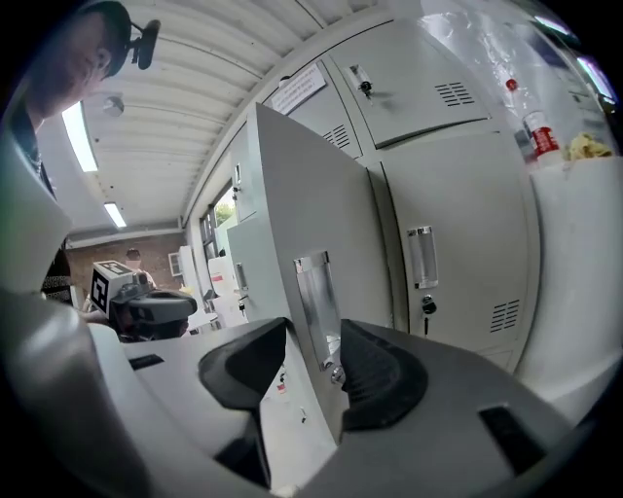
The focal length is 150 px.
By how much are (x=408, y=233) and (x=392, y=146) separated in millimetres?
179

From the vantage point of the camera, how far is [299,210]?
0.114m

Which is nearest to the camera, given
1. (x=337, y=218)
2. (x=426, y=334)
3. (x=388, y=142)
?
(x=337, y=218)

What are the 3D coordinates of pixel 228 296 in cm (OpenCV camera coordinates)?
(-104.7, 60.0, 161.9)

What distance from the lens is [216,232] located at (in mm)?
2797

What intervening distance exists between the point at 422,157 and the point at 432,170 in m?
0.030

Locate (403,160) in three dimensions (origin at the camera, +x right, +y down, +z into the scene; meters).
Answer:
(0.161, -0.154, 0.214)

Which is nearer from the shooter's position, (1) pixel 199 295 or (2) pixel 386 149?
(2) pixel 386 149

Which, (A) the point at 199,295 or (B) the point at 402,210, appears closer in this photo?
(B) the point at 402,210

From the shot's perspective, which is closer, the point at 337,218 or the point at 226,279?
the point at 337,218

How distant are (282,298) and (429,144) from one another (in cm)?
32.4

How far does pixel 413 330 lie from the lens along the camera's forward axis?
23.3 cm

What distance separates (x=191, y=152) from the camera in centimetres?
155.5

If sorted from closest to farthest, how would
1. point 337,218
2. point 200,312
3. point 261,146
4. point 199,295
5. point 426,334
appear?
point 261,146, point 337,218, point 426,334, point 200,312, point 199,295

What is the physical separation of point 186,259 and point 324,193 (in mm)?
4308

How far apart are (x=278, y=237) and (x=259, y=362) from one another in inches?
3.12

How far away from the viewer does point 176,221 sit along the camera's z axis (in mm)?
3515

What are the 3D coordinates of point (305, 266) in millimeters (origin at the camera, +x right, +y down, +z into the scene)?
(-6, 14, 112)

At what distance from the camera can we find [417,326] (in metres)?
0.227

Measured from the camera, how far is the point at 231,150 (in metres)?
0.620

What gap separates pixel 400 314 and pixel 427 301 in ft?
0.258

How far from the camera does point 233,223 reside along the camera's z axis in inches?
90.32

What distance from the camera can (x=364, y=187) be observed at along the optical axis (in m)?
0.209
